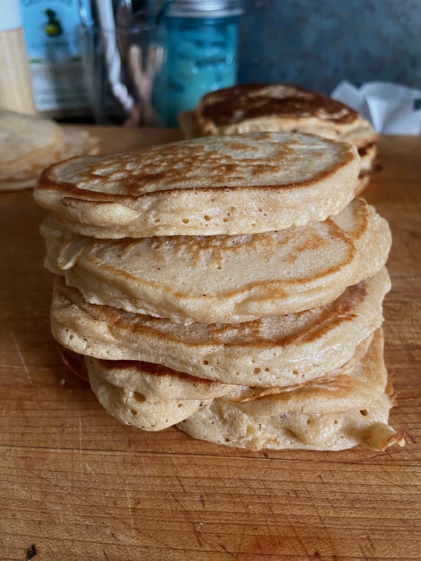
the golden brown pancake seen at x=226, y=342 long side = 10.4 cm
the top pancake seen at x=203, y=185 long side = 10.7 cm
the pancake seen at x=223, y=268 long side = 10.6 cm
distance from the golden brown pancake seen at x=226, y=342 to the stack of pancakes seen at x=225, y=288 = 1.7 cm
